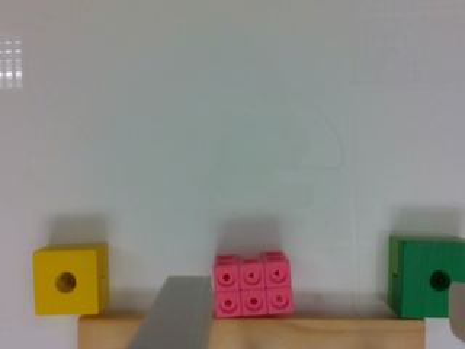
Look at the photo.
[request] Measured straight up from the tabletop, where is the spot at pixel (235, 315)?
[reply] 3.6 cm
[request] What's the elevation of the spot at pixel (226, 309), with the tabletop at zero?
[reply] 3.6 cm
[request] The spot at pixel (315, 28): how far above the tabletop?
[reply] 0.0 cm
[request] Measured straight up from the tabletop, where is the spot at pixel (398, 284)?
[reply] 2.0 cm
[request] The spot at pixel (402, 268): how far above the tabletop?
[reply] 2.5 cm
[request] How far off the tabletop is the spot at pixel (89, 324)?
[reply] 1.9 cm
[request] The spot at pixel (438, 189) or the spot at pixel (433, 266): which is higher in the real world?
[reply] the spot at pixel (433, 266)
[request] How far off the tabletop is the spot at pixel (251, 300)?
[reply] 3.4 cm
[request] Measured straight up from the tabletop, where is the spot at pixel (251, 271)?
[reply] 3.6 cm
